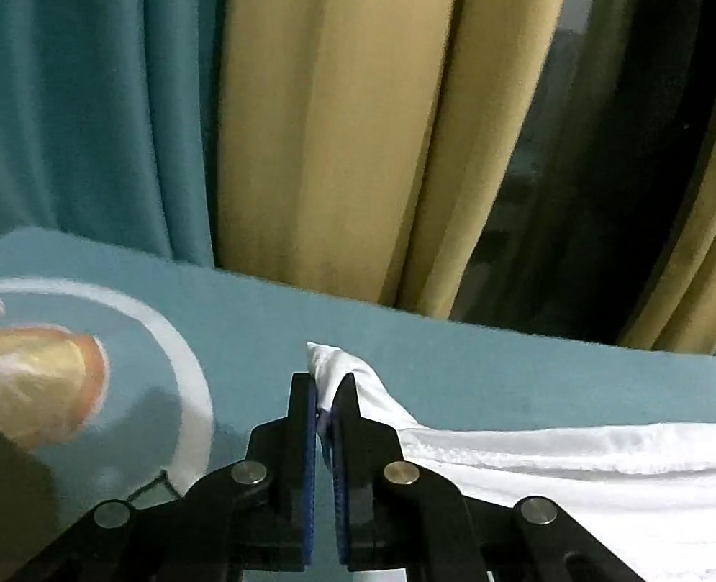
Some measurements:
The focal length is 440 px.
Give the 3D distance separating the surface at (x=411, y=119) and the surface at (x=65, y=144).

310 millimetres or so.

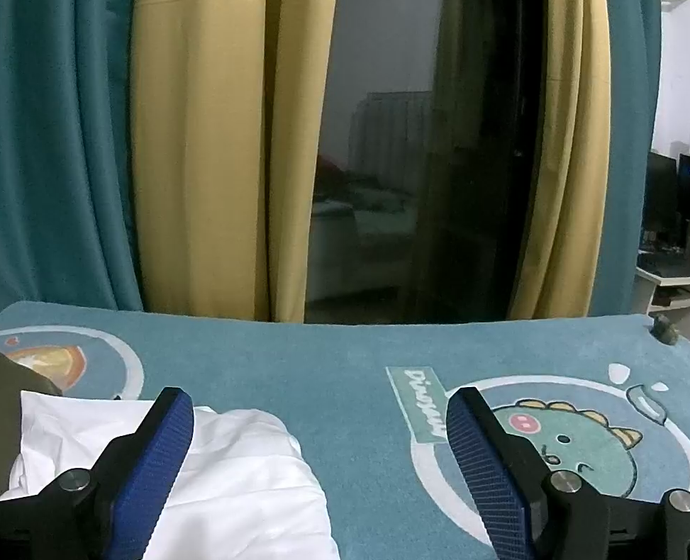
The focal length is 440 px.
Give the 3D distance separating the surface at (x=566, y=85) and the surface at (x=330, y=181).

664 millimetres or so.

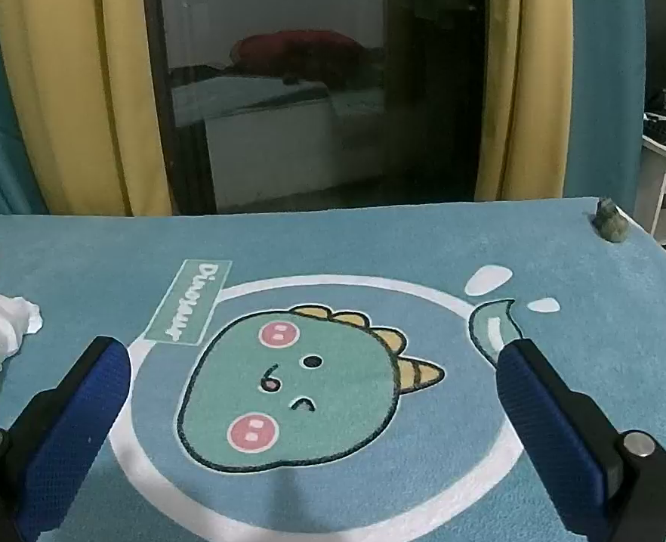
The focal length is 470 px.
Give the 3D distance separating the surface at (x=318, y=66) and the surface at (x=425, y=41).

298 millimetres or so.

